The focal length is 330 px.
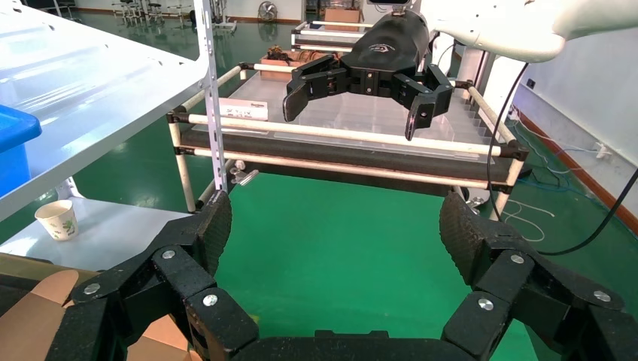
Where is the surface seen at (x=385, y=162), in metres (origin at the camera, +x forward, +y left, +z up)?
(0.986, -0.198, 0.068)

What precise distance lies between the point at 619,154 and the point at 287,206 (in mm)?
2374

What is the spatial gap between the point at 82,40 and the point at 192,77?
25.1cm

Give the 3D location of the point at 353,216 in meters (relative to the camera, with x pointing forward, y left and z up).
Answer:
(0.754, -0.078, -0.073)

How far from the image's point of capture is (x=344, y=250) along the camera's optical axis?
66.4 cm

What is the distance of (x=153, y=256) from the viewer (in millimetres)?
104

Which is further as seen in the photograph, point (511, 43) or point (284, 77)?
point (284, 77)

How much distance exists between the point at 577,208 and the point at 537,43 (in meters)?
2.10

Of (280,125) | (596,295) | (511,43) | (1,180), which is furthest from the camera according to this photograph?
(280,125)

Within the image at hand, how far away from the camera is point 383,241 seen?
2.263 feet

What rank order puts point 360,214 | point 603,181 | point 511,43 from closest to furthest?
point 511,43 → point 360,214 → point 603,181

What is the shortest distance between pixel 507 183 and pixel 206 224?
1.02 metres

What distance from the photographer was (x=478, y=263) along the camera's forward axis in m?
0.12

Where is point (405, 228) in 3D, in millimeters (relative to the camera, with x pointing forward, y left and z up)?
(727, -191, -97)

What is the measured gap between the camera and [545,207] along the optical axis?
82.01 inches

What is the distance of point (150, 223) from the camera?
865 millimetres

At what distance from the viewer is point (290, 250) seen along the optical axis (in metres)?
0.66

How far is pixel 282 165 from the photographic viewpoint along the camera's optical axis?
41.03 inches

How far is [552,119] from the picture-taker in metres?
2.73

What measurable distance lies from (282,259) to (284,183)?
25.9 centimetres

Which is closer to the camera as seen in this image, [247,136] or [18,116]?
[18,116]

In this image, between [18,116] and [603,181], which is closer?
[18,116]

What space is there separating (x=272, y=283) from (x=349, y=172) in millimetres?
506
